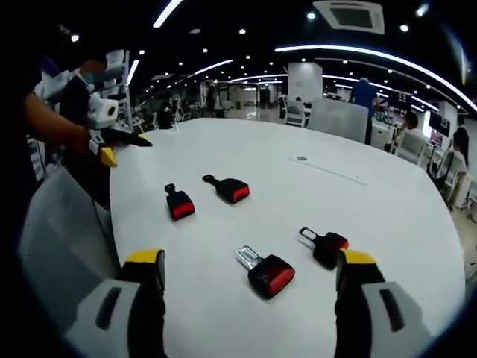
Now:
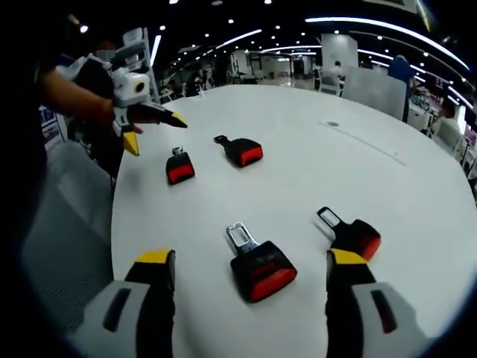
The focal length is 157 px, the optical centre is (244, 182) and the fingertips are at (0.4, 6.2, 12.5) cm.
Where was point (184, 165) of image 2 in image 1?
[185, 204]
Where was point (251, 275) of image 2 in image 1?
[266, 277]
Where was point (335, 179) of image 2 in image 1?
[308, 206]
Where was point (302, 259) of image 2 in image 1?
[295, 264]
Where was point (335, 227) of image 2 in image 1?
[313, 240]
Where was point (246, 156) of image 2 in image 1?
[237, 195]
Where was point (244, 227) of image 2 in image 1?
[251, 248]
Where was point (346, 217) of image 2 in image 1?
[320, 232]
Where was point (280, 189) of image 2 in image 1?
[268, 218]
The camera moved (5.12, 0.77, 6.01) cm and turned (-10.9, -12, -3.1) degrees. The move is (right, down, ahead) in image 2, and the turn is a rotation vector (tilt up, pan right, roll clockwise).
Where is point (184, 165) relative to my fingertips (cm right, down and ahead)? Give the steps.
Same point in image 1: (185, 204)
Lens distortion: small
With the camera's turn undone = (185, 204) rotated by (10.9, 12, 3.1) degrees = (220, 171)
Shift in x = 220 - 184 = 36 px
Pixels from centre = 220 - 244 = -24 px
Depth = (focal length * move right - pixels from centre * move ahead) / shift = (157 * 5.12 - (-24) * 6.01) / 36 = (803.84 - (-144.24)) / 36 = 948.08 / 36 = 26.3 cm
Right of the camera ~ -10.6 cm
Down from the camera ~ -2.9 cm
Offset = (right, down, depth) - fingertips = (-10.6, -2.9, 26.3) - (0.4, 6.2, 12.5) = (-11.0, -9.1, 13.8) cm
If I closed now, would that point be between the fingertips? no
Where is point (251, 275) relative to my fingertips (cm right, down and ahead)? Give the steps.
Same point in image 1: (266, 277)
Lens distortion: noticeable, but triangulation still works here
With the camera's turn undone = (266, 277) rotated by (10.9, 12, 3.1) degrees = (293, 245)
Shift in x = 293 - 251 = 42 px
Pixels from centre = 293 - 244 = 49 px
Depth = (focal length * move right - pixels from centre * move ahead) / shift = (157 * 5.12 - 49 * 6.01) / 42 = (803.84 - 294.49) / 42 = 509.35 / 42 = 12.1 cm
Right of the camera ~ 0.6 cm
Down from the camera ~ 8.2 cm
Offset = (right, down, depth) - fingertips = (0.6, 8.2, 12.1) - (0.4, 6.2, 12.5) = (0.2, 2.0, -0.4) cm
If I closed now, would that point be between the fingertips? no
